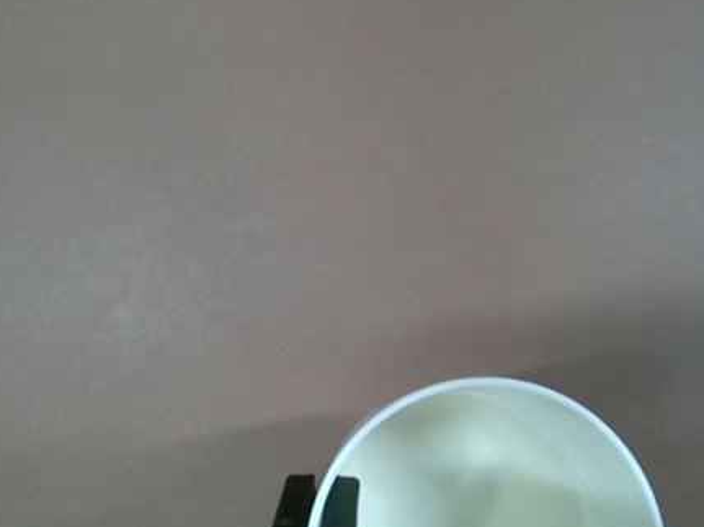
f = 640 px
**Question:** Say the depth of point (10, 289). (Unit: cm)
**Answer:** 26.6 cm

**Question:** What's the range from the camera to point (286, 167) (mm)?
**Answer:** 264 mm

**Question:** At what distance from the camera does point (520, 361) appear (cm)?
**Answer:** 25.3 cm

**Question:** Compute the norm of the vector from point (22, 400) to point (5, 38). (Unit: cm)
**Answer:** 15.4 cm

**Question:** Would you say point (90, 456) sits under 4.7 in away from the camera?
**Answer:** nope

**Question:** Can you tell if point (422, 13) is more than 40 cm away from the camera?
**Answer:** nope

